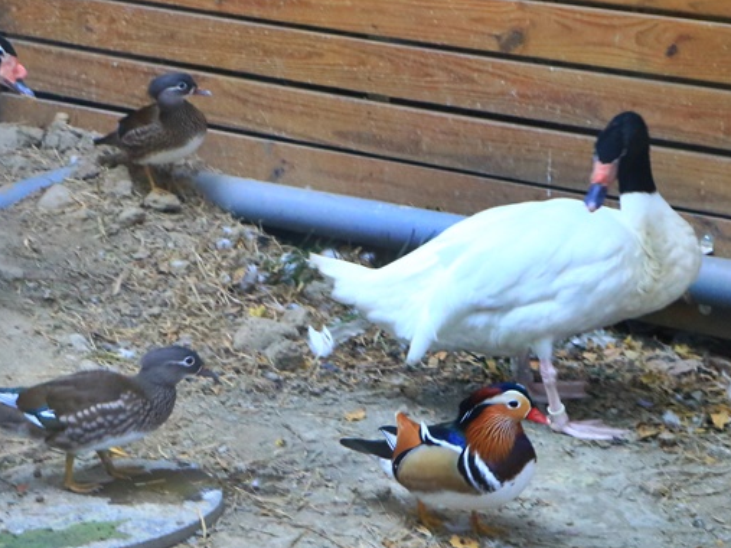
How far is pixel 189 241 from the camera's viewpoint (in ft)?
20.6

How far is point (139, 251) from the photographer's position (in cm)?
622

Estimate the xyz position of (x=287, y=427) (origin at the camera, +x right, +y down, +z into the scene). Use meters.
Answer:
(-0.25, 0.49, 5.04)

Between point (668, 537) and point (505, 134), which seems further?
point (505, 134)

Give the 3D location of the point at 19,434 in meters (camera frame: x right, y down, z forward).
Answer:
(-0.95, 0.44, 4.30)

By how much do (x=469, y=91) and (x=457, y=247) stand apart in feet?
3.73

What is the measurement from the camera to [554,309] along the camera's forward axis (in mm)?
4985

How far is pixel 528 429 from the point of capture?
5229mm

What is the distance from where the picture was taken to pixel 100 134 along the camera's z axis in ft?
22.4

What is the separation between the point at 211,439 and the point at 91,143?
228cm

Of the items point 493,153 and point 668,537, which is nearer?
point 668,537

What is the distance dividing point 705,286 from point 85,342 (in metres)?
2.21

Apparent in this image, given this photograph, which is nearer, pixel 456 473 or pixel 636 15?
pixel 456 473

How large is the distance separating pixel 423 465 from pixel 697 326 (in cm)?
212

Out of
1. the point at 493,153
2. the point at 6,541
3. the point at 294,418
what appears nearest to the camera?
the point at 6,541

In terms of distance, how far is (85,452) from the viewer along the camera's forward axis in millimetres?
4742

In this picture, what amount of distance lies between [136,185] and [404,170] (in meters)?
1.17

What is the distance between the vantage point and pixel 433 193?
6.23 meters

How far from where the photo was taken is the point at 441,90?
609cm

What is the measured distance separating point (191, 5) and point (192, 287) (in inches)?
49.2

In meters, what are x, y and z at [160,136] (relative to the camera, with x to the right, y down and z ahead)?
(-0.82, -0.55, 6.26)

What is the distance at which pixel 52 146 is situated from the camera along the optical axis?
6.75 meters

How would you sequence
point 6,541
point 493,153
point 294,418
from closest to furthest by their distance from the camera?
point 6,541, point 294,418, point 493,153
